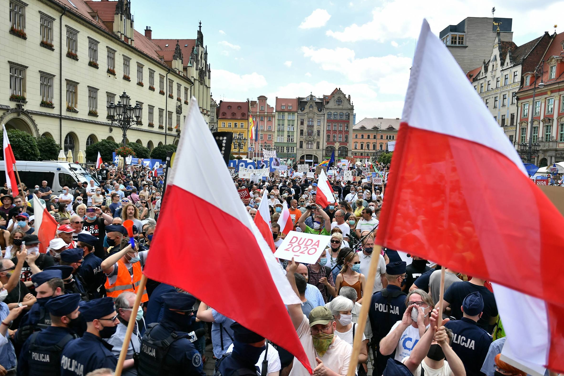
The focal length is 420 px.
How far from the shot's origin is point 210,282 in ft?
8.31

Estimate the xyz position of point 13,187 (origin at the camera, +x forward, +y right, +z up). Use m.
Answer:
(9.36, -6.00, 0.01)

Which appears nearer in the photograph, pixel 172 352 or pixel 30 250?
pixel 172 352

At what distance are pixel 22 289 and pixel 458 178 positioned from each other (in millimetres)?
5305

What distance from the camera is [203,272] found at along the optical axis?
2552 millimetres

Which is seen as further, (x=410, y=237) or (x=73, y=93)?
(x=73, y=93)

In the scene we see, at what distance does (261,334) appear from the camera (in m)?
2.42

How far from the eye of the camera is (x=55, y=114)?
2981cm

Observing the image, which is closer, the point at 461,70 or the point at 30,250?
the point at 461,70

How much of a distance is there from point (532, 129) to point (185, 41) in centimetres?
4647

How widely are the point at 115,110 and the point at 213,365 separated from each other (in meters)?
20.4

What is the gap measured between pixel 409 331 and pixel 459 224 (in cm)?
210

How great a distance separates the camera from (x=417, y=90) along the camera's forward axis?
2.18m

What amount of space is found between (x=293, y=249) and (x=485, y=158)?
3926 mm

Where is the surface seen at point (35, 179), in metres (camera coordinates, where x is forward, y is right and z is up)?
(17.13, -10.12, 0.36)

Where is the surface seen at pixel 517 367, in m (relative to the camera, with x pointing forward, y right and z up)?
(2.04, 1.16, -0.88)

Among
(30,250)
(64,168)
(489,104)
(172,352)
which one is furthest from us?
(489,104)

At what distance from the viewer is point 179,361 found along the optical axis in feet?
9.98

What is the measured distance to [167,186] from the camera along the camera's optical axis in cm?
257

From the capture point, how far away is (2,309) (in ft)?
13.7

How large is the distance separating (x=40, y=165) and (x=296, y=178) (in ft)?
49.2

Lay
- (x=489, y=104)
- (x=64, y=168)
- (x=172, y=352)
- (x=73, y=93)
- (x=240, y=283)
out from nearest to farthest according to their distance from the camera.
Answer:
(x=240, y=283), (x=172, y=352), (x=64, y=168), (x=73, y=93), (x=489, y=104)

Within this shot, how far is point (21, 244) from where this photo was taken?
568 cm
